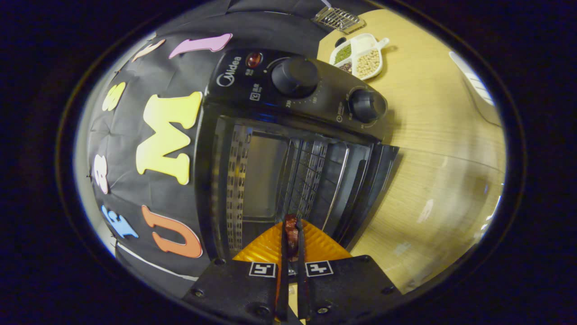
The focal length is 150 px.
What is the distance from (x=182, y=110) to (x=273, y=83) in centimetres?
50.7

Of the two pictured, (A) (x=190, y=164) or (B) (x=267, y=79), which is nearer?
(B) (x=267, y=79)

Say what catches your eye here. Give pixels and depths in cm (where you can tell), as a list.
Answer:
- small wire basket (338, 19)
- perforated metal side wall (235, 189)
- wooden table (432, 149)
- small red lamp (254, 59): 7.1 cm
- wire rack (311, 171)
- toaster oven (288, 149): 33.6 cm

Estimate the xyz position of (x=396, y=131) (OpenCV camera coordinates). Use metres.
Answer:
(0.131, -0.047, 0.144)

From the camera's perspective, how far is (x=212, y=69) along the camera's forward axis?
14.23 inches

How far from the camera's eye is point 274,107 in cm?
8.8

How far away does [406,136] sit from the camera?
0.426ft

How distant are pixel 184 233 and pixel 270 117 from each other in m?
0.647

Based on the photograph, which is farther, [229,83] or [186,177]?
[186,177]

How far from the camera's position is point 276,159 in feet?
1.110

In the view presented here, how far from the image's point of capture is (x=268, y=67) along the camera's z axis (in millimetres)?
77

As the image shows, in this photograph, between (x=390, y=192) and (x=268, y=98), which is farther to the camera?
(x=390, y=192)

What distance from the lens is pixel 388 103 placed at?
152mm

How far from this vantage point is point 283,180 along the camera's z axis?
338mm

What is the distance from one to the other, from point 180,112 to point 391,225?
65.2 centimetres

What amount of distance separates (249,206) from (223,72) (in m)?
0.324

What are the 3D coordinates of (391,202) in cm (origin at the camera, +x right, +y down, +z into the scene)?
(11.9, 5.3, 13.9)

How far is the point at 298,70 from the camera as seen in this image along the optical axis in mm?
74
